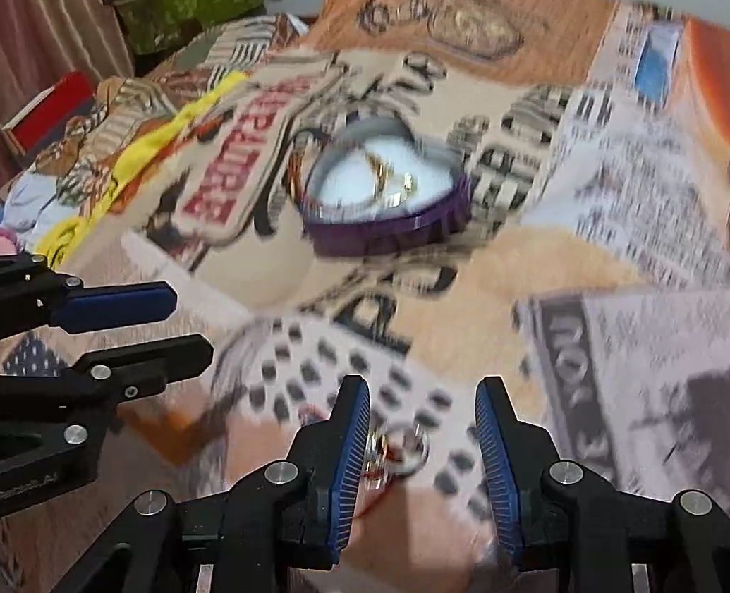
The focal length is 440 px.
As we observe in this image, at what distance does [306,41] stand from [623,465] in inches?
22.00

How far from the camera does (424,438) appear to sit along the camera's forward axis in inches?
6.57

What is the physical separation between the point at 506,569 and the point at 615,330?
0.417 feet

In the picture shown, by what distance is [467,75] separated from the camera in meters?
0.403

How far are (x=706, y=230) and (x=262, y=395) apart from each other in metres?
0.301

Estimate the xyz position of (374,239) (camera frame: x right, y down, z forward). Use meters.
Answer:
(0.005, -0.033, 0.254)

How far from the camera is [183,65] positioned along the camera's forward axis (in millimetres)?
963

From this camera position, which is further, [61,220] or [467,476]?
[61,220]

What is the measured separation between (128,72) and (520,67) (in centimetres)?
174.0

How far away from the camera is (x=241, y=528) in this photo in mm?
65

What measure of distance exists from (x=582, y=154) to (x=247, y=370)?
275 millimetres

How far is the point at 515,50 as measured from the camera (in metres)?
0.451

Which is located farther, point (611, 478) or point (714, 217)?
point (714, 217)

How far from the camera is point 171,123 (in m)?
0.493

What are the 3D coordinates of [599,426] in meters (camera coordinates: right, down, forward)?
(0.100, 0.058, 0.165)

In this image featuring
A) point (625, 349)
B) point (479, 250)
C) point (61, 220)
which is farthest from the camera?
point (61, 220)

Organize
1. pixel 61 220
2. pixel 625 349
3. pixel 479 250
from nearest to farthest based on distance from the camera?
pixel 625 349 → pixel 479 250 → pixel 61 220

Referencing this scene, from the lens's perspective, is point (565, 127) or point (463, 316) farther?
point (565, 127)

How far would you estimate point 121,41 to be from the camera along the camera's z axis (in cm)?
137.7

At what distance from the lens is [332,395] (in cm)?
18.6

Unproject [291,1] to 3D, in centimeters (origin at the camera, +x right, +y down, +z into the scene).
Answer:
(-33.5, -118.8, 146.7)

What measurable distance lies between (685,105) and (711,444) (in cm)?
46.4

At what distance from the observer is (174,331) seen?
24.6 centimetres
